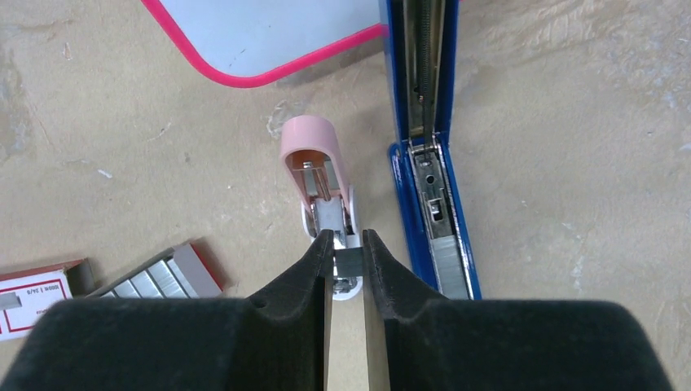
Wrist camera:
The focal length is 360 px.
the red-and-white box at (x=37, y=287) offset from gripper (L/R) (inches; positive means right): -7.2
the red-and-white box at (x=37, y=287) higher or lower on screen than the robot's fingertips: lower
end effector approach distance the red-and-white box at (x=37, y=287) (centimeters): 0.8
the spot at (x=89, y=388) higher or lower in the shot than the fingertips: lower
